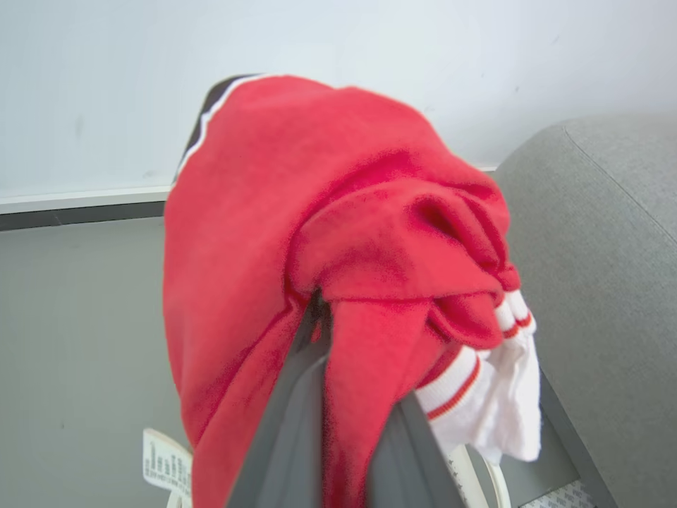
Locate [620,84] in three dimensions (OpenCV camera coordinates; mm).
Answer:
(603, -364, 731)

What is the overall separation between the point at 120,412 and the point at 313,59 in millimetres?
592

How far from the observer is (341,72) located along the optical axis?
1.866 ft

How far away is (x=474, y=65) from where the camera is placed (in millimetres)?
618

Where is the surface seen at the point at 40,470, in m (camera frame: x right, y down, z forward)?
(-0.379, 0.276, 0.401)

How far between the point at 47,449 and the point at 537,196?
28.60 inches

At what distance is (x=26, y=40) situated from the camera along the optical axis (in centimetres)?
42.4

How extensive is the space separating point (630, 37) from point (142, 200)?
0.98 m

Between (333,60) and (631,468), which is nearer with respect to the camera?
(631,468)

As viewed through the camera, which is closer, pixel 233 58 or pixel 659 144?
pixel 659 144

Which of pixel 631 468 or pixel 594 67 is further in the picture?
pixel 594 67

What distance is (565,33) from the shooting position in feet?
2.00

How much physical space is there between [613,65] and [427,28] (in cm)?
43.7

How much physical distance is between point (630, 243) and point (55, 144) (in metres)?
0.80

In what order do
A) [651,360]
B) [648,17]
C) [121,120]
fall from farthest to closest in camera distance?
[648,17]
[121,120]
[651,360]

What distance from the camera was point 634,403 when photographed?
0.35 m

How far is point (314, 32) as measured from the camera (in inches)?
20.13

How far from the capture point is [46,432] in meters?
0.43

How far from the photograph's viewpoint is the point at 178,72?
19.84 inches

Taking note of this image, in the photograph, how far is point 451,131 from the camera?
2.368ft

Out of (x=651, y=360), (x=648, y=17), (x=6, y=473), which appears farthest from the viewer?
(x=648, y=17)

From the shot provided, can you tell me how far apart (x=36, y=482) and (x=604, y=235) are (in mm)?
742

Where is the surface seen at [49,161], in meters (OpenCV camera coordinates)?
(-0.475, -0.153, 0.549)
